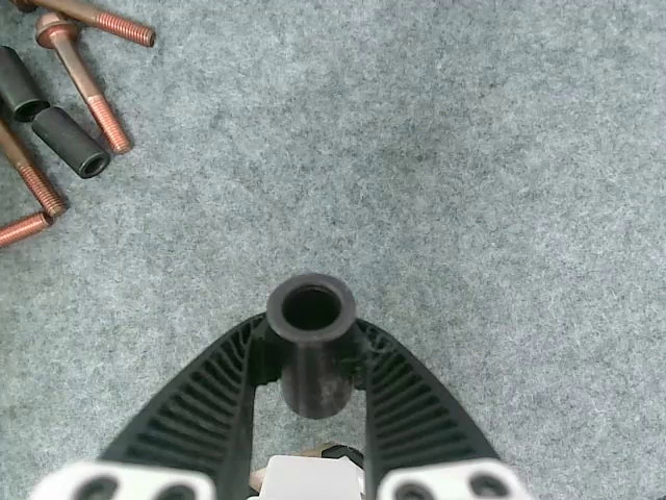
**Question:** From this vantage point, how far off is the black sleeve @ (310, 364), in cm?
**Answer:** 11.3 cm.

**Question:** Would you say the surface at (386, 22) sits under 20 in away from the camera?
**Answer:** Yes.

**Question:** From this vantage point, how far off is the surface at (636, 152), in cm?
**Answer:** The surface at (636, 152) sits about 25.4 cm away.

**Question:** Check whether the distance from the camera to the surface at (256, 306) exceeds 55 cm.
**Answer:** No.

